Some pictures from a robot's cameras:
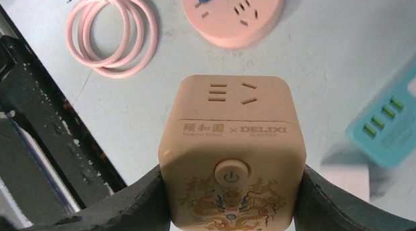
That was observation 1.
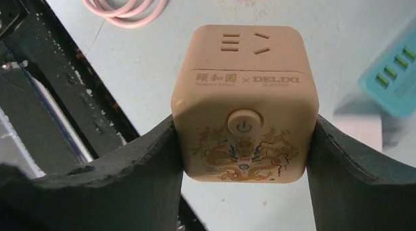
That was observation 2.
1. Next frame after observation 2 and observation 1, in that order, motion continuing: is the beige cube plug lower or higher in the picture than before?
Lower.
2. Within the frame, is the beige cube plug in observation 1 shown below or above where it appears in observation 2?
Below.
